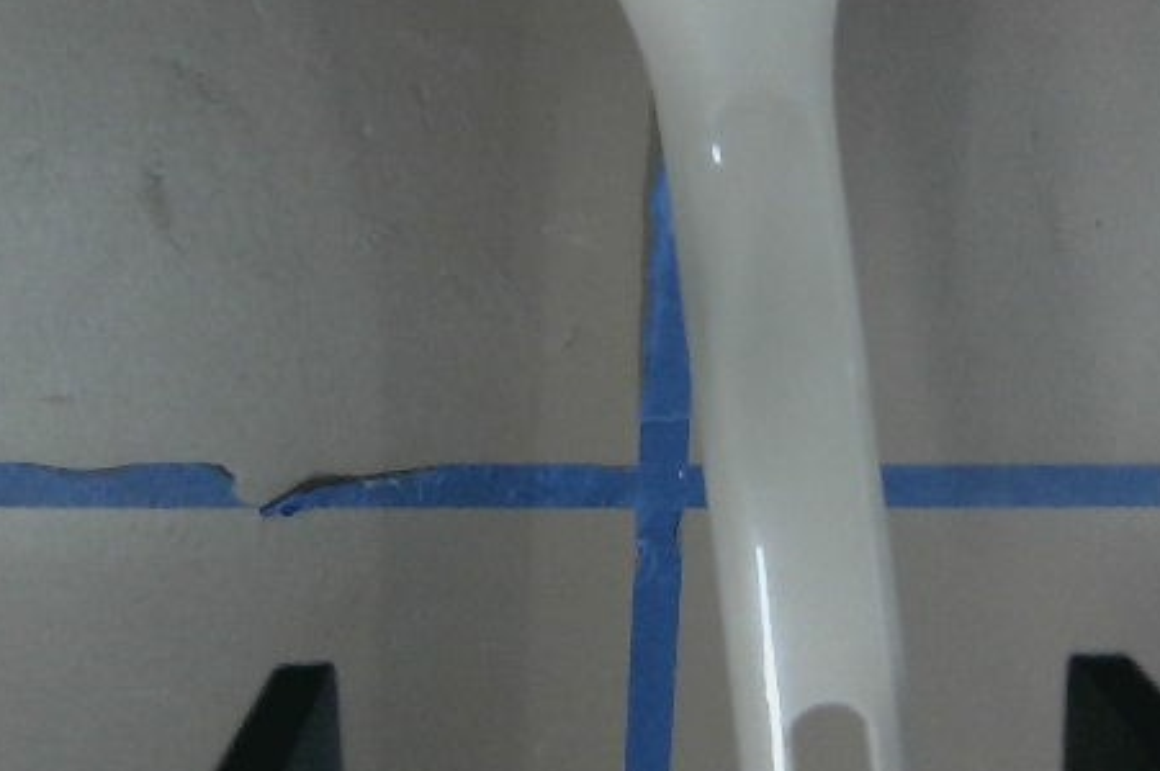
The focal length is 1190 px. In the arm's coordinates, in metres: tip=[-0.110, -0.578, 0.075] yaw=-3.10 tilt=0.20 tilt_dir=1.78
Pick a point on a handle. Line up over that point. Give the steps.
Handle: at (770, 283)
Spot straight below the gripper: (656, 444)
Gap right in the image ≈ 0.011 m
Gap up in the image ≈ 0.053 m
Image right, in the arm's axes = (cos(yaw), sin(yaw)) = (cos(-3.10), sin(-3.10)) = (-0.999, -0.042)
Image up, in the arm's axes = (-sin(yaw), cos(yaw)) = (0.042, -0.999)
Move = gap right × image right + gap up × image up = 0.011 × (-0.999, -0.042) + 0.053 × (0.042, -0.999) = (-0.009, -0.053) m
Goal = tip + move = (-0.110, -0.578) + (-0.009, -0.053) = (-0.119, -0.631) m
Distance to move = √((-0.009)² + (-0.053)²) = 0.054 m
Lined up to begin with (within 0.02 m)? 0.054 ≥ 0.02, so no
